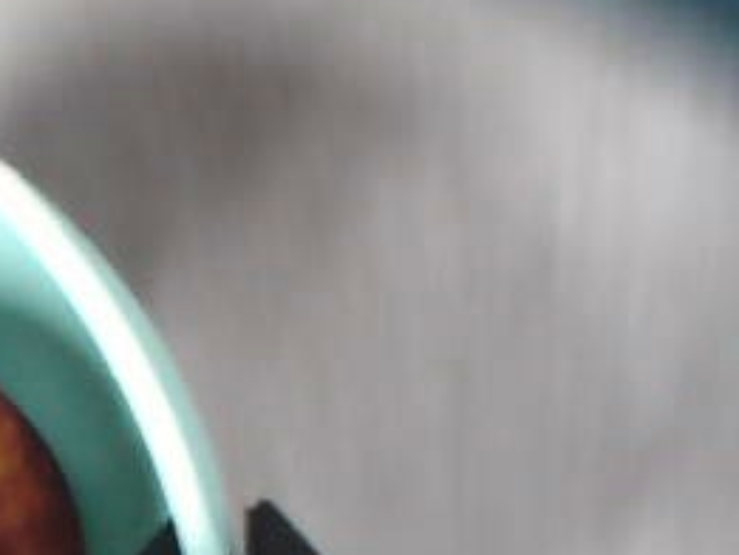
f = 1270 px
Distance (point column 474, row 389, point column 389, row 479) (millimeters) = 18
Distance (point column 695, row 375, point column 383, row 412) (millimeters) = 43
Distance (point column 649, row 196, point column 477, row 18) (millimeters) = 36
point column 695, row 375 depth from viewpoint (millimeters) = 185
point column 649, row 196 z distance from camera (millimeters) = 186
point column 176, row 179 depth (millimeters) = 193
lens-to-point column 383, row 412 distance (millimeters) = 189
